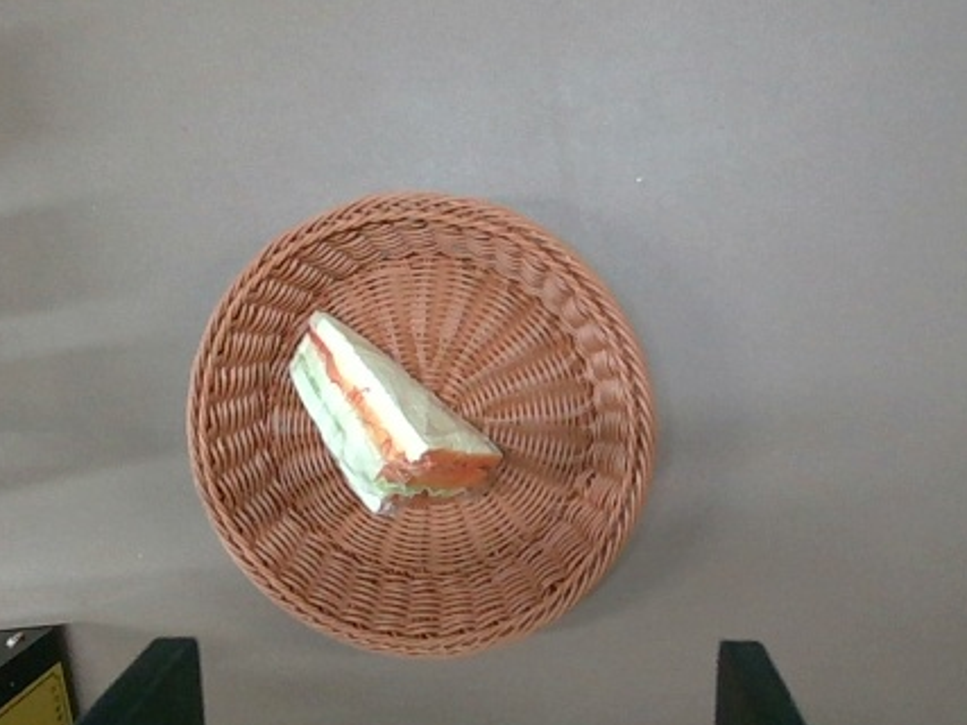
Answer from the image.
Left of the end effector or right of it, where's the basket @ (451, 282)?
Left.
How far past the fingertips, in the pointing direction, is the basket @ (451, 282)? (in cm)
42.3 cm.
